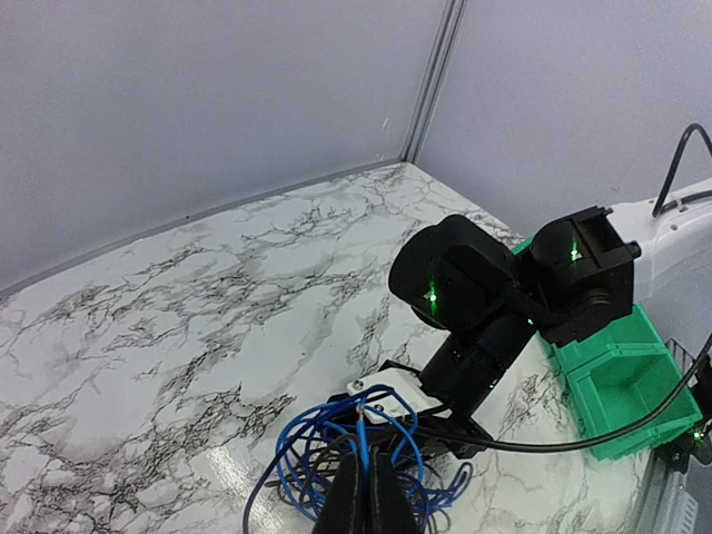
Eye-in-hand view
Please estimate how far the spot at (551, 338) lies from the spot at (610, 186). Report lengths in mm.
The vector from the spot at (551, 338) to the spot at (610, 186) has a length of 525 mm.
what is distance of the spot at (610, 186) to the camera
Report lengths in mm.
From the lens, the spot at (610, 186) is about 586 mm away.
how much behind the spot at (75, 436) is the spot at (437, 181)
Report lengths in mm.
The range offset of the spot at (437, 181) beyond the spot at (75, 436) is 526 mm.
